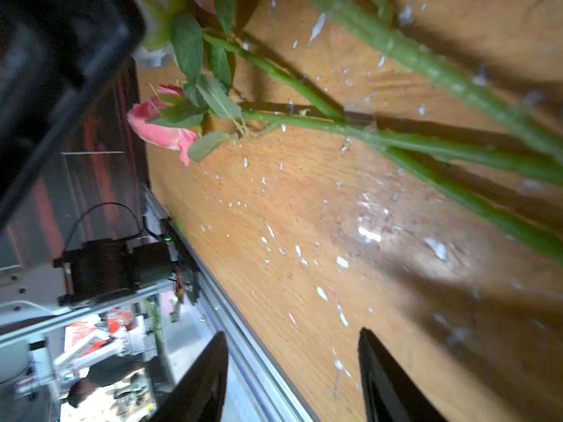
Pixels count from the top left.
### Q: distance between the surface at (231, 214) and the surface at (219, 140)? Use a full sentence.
From the surface at (231, 214) to the surface at (219, 140) it is 0.07 m.

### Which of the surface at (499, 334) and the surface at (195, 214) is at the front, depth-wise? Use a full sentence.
Of the surface at (499, 334) and the surface at (195, 214), nearest the camera position is the surface at (499, 334).

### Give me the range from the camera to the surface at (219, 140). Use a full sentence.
From the lens, the surface at (219, 140) is about 0.20 m away.

